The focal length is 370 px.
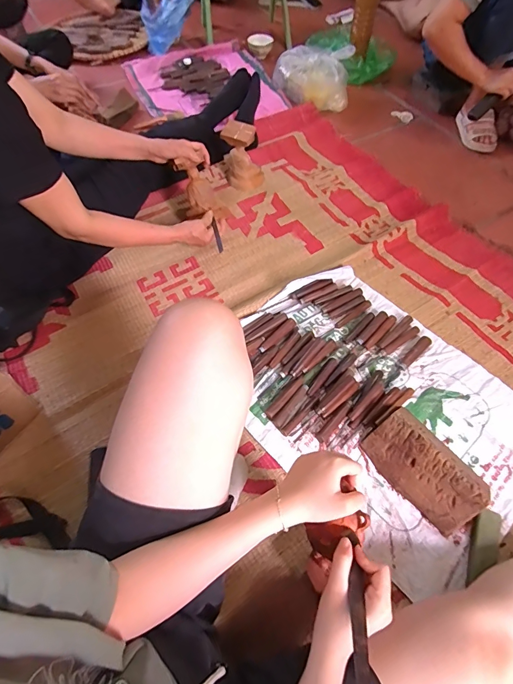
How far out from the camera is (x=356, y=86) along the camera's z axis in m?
1.475

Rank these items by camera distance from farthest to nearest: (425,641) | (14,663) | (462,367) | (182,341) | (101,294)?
(101,294) > (462,367) > (425,641) > (182,341) > (14,663)

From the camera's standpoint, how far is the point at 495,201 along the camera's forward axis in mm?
1098

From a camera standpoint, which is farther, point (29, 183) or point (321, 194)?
point (321, 194)

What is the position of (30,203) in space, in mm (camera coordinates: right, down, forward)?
(-400, -246, 647)

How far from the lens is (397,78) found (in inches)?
57.74

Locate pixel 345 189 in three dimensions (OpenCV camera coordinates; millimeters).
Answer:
(280, -477, 1143)

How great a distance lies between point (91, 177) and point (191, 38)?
4.086 feet

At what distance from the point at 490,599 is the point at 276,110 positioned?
1.487 m

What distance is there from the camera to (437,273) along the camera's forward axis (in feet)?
3.132

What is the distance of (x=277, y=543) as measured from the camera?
643 millimetres

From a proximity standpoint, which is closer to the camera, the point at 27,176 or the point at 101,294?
the point at 27,176

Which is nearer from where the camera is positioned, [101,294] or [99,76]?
[101,294]

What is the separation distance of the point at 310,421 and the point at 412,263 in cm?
53.3

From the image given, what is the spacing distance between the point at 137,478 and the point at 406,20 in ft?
7.394

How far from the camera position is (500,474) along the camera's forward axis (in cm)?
69.4

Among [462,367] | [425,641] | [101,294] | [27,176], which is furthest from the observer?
[101,294]

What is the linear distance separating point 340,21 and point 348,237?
4.607 ft

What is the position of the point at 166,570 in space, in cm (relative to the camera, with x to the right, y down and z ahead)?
(-9.2, 23.3, 37.3)

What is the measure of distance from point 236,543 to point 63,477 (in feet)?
1.484

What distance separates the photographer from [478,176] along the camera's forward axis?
1156 mm

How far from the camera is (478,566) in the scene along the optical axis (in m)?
0.607

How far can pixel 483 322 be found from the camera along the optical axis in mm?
882
